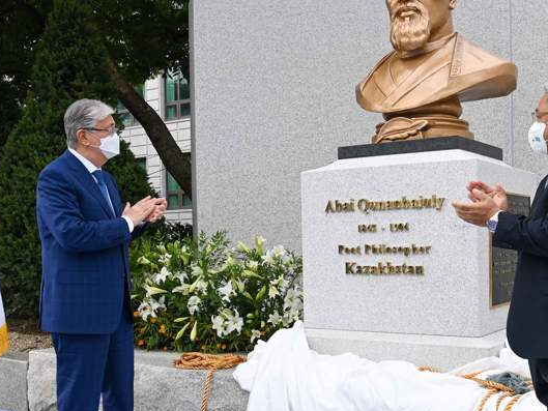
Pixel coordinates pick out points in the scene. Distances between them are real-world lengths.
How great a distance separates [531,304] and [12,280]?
498 centimetres

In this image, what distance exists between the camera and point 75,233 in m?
3.29

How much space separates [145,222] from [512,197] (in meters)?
2.35

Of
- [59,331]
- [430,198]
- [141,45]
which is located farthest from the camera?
[141,45]

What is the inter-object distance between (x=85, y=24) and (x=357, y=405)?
4.74 metres

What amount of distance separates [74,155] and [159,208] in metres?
0.47

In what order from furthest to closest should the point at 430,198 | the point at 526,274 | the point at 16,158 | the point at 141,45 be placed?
the point at 141,45 → the point at 16,158 → the point at 430,198 → the point at 526,274

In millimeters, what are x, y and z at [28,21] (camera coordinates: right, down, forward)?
(-3214, -2408, 9879)

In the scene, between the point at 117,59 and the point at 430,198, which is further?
the point at 117,59

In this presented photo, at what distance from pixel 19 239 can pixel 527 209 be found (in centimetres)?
408

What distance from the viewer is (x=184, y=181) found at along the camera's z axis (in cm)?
945

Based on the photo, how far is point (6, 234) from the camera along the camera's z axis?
641 centimetres

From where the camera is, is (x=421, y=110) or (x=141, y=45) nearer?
(x=421, y=110)

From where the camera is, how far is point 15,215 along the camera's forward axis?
21.0 feet

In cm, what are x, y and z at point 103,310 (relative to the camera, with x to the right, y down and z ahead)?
(-79, 48, 341)

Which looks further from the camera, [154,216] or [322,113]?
[322,113]

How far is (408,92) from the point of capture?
4.85 m

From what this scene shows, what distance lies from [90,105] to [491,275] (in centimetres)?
245

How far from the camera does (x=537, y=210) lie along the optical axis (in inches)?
103

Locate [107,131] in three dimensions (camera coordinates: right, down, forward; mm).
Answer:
(-805, -354, 3619)

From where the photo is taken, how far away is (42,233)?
11.5 ft

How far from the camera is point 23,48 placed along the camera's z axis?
10.2 metres

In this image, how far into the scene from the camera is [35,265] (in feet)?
20.5
